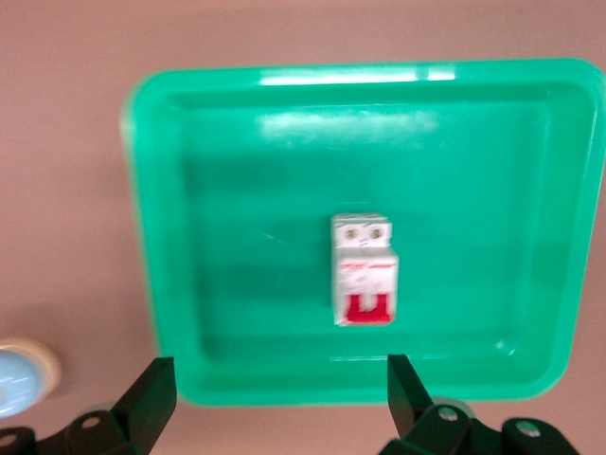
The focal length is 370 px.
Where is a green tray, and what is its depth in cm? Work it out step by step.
Location: (218, 284)
Endpoints: (363, 65), (372, 403)
Size in pixels = sqrt((372 - 363)^2 + (403 - 65)^2) = 338 px
Real size ≈ 26.2 cm
Distance from the camera = focal length * real size / size in pixels = 370 * 26.2 / 338 = 28.7 cm
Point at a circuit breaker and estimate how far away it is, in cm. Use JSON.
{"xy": [364, 269], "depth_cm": 23.5}
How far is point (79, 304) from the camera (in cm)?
31.6
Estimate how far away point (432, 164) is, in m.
0.283
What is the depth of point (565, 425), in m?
0.347
